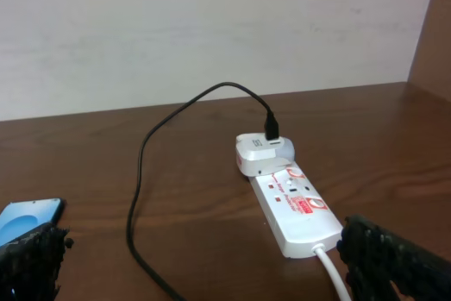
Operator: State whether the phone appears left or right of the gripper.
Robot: left
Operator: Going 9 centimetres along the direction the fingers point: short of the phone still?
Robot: yes
